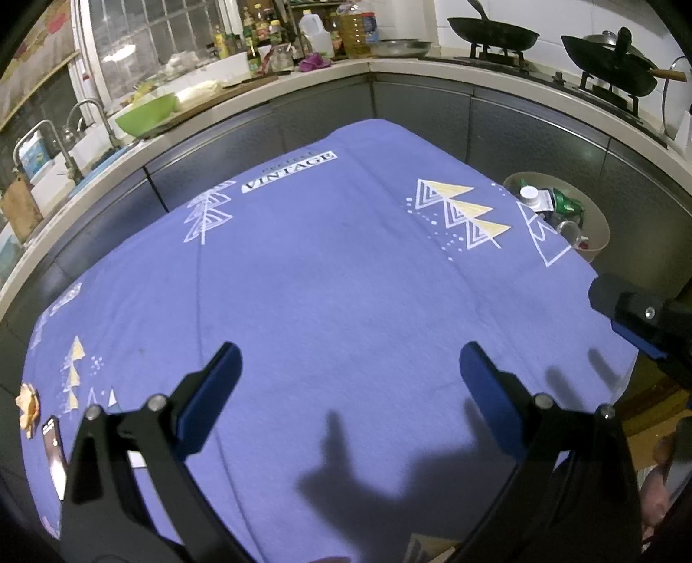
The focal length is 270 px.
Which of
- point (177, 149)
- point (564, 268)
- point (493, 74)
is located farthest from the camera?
point (177, 149)

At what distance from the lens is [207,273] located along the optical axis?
0.965 feet

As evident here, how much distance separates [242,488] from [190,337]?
0.160 m

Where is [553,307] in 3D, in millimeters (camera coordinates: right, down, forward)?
(199, 26, 200)

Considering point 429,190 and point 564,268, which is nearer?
point 564,268

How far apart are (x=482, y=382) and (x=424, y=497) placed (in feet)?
0.421

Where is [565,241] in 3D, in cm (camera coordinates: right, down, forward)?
(25.7, -4.5, 23.3)

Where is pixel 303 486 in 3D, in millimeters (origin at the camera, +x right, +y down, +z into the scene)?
(-32, 152, 154)

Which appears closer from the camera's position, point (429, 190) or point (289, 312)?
point (289, 312)

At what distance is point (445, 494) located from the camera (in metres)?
0.136

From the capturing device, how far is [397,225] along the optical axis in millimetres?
291

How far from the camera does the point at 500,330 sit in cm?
20.2

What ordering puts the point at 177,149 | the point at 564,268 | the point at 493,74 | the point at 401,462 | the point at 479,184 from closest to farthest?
1. the point at 401,462
2. the point at 564,268
3. the point at 479,184
4. the point at 493,74
5. the point at 177,149

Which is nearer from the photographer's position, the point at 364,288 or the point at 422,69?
the point at 364,288

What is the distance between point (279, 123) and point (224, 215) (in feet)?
1.467

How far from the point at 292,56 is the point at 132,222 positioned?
806 millimetres

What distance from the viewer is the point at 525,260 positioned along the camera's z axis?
236 mm

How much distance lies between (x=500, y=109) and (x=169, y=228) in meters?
0.764

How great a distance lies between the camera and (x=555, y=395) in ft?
0.510

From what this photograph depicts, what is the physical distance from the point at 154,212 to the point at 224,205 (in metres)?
0.347

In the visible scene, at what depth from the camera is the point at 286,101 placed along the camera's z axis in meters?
0.616

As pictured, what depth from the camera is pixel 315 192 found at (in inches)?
13.99

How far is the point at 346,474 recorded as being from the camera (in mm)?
158
